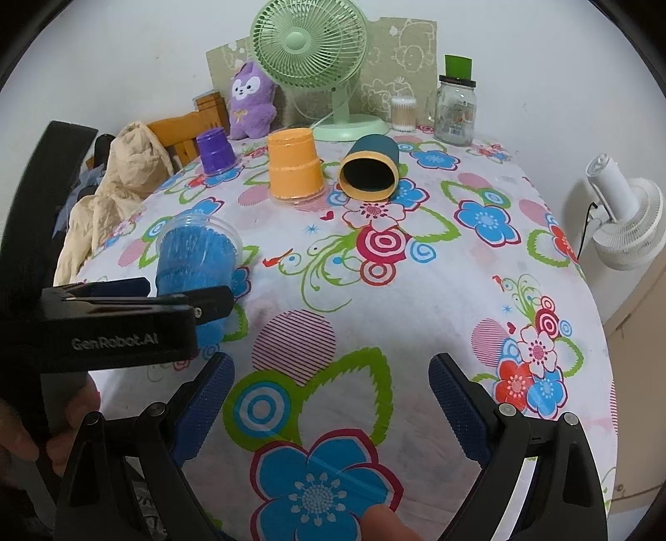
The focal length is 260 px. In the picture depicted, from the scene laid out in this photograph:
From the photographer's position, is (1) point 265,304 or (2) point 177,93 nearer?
(1) point 265,304

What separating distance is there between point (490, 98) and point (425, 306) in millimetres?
581

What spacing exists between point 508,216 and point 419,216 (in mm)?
119

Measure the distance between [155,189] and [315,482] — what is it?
0.909 meters

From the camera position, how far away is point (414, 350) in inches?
6.33

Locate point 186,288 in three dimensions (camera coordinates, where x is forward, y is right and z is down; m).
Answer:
(0.148, -0.094, 0.003)

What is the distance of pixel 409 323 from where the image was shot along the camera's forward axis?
0.175 meters

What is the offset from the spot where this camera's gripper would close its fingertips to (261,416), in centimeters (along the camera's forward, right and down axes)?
(1.2, -4.5, 4.6)

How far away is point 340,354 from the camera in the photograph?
16.5 cm

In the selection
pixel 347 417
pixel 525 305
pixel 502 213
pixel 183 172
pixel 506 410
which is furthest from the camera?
pixel 183 172

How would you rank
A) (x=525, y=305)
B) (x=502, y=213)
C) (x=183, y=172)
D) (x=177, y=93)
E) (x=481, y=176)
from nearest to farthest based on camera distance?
1. (x=525, y=305)
2. (x=502, y=213)
3. (x=481, y=176)
4. (x=183, y=172)
5. (x=177, y=93)

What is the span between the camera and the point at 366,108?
1.689ft

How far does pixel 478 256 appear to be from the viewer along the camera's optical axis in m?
0.209

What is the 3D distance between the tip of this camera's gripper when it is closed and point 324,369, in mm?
36

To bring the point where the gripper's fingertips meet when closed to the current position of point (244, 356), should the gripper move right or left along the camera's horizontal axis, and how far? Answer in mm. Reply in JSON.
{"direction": "left", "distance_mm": 63}

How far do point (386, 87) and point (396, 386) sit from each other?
61.5 cm

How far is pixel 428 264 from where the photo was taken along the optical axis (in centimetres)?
20.9

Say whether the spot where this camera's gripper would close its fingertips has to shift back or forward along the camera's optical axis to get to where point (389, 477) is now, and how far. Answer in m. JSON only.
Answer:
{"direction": "back", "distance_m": 0.019}

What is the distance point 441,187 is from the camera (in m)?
0.293

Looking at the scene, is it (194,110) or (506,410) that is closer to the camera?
(506,410)

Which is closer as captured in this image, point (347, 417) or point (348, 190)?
point (347, 417)

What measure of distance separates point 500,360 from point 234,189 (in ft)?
1.262

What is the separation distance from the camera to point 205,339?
0.162 m

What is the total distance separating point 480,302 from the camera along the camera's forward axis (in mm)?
177

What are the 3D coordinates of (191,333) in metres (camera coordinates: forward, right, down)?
(0.084, -0.052, 0.018)

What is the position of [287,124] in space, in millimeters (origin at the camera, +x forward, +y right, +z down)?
(586, -119, -429)

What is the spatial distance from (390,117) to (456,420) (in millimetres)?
638
